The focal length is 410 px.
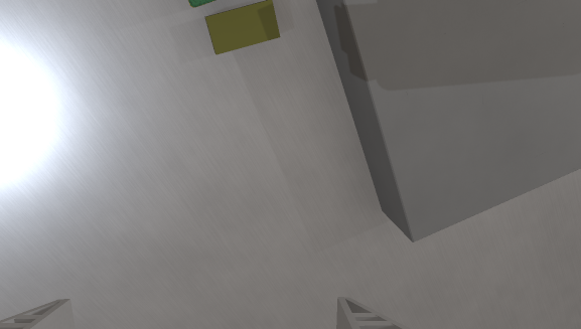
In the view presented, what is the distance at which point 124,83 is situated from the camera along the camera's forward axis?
0.867ft

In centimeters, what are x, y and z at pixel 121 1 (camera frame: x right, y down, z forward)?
(-10.3, -9.8, 24.9)

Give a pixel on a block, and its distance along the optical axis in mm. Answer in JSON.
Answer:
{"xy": [243, 26], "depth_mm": 252}

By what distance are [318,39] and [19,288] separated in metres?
0.283

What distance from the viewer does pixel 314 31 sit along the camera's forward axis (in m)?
0.281

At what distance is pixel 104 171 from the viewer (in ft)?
0.918

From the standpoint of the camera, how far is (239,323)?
349 millimetres

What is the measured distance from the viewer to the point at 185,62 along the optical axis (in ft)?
0.882

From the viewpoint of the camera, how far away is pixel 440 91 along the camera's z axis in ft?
0.848

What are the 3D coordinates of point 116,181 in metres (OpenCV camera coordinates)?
(-0.123, 0.012, 0.284)

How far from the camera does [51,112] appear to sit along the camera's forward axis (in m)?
0.260

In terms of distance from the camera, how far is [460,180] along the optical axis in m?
0.284

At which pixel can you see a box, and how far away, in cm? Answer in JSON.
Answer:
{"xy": [478, 70], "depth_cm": 26.0}

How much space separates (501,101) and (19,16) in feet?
0.974
